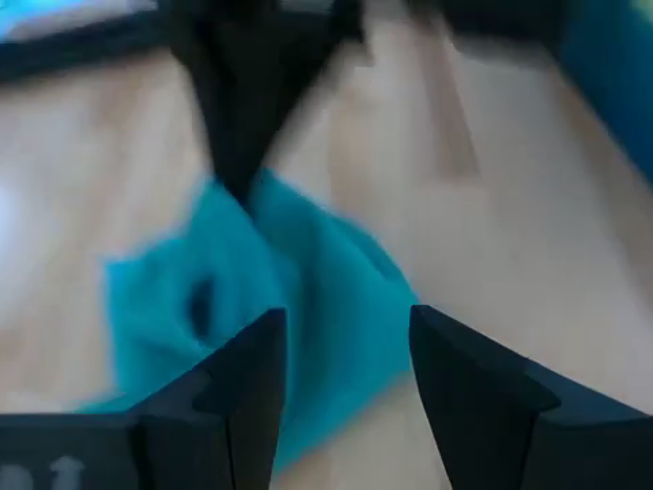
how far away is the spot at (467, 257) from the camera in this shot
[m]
I'd say 0.219 meters.
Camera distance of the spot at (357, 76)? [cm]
Somewhere near 32.6 centimeters.
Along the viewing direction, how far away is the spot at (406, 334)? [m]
About 0.184 meters.
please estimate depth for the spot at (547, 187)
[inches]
It's about 9.2 inches away.
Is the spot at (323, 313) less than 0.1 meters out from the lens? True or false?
False.
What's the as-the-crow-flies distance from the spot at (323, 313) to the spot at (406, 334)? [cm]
Around 3.6 centimeters.
